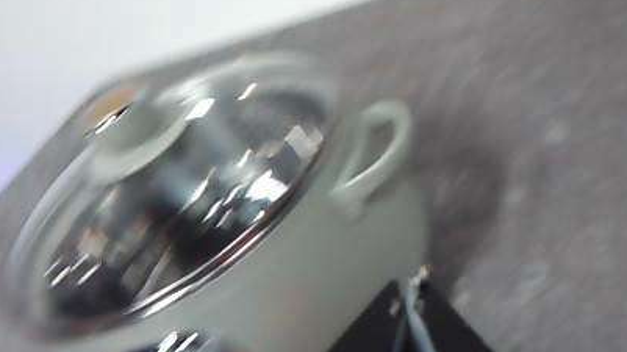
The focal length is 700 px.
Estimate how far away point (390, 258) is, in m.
0.406
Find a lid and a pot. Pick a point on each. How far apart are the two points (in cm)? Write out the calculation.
Lid: at (136, 243), depth: about 51.7 cm
Pot: at (230, 215), depth: about 54.4 cm
Gap in the image plane: about 6.4 cm
Depth gap = 54.4 - 51.7 = 2.7 cm
Distance = sqrt(gap in the image plane^2 + depth gap^2) = sqrt(6.4^2 + 2.7^2) = 6.9 cm
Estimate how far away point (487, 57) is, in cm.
64.1
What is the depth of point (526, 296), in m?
0.420
